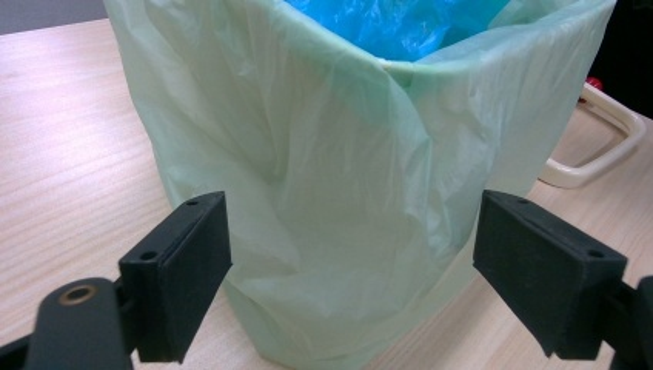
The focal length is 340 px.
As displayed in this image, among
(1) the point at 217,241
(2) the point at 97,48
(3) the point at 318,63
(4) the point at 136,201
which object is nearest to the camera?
(3) the point at 318,63

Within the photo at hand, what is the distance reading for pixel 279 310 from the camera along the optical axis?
134 millimetres

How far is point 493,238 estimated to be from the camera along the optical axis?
89 mm

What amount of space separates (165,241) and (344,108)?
48 millimetres

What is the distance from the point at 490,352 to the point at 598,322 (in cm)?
13.4

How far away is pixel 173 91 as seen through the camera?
155 millimetres

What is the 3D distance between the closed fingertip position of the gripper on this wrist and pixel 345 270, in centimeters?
2.3

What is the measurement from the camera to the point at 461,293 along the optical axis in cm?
20.1

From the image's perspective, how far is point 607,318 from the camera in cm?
6.4

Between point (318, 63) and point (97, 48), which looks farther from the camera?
point (97, 48)

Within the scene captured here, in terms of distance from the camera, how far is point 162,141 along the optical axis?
0.176 metres

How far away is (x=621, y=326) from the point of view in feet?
0.201

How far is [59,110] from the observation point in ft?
0.875

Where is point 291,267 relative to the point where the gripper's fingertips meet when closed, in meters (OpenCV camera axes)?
(-0.023, 0.024, 0.016)

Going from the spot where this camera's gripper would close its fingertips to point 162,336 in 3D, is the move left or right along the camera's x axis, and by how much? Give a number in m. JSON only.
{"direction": "left", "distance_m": 0.043}

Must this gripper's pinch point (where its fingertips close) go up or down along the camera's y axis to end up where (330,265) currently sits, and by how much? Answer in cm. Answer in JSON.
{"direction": "down", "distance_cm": 2.2}

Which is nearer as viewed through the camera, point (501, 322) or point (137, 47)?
point (137, 47)

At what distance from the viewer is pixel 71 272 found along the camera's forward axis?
181mm

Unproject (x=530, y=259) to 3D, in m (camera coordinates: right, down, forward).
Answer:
(0.047, 0.017, 0.076)

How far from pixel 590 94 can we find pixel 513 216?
382mm

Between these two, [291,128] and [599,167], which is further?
[599,167]

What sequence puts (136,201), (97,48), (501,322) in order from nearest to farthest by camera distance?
(501,322), (136,201), (97,48)

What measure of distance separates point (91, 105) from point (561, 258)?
330 mm

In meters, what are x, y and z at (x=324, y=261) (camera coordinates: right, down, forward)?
(-0.001, 0.028, 0.122)

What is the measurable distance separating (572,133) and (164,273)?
393mm

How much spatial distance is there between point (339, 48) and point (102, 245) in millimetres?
194

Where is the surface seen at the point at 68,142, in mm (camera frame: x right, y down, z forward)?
(-190, -31, 244)
